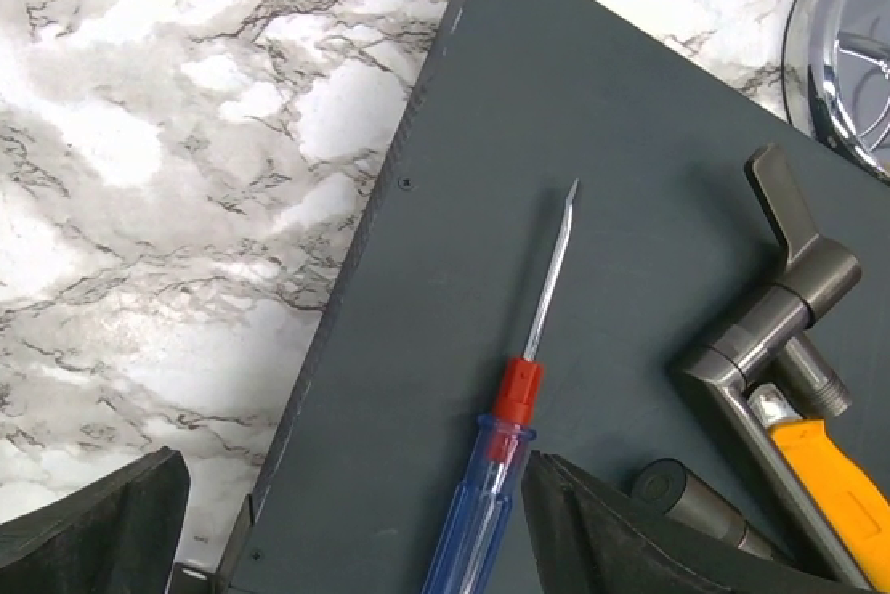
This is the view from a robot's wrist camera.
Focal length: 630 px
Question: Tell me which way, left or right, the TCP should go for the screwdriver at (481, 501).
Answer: Right.

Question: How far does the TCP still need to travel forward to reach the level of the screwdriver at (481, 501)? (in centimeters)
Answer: 4.2cm.

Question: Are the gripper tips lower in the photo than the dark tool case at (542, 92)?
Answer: Yes.

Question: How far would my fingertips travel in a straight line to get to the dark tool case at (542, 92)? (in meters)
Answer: 0.184m.

